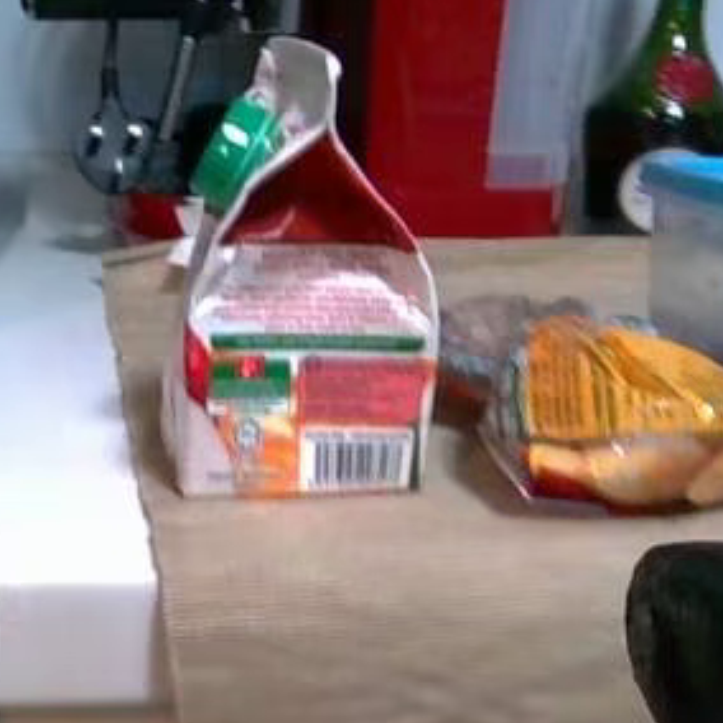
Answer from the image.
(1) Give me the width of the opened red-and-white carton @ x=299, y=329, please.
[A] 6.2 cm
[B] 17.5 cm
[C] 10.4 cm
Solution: [A] 6.2 cm
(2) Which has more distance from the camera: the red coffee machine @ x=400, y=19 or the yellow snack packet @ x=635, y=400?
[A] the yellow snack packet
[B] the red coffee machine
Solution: [B] the red coffee machine
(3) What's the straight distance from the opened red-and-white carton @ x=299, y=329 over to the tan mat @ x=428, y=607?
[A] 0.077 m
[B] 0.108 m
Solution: [A] 0.077 m
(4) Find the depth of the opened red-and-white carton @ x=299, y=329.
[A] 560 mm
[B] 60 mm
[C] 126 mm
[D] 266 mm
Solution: [D] 266 mm
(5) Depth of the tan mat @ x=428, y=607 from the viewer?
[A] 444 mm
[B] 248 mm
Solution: [B] 248 mm
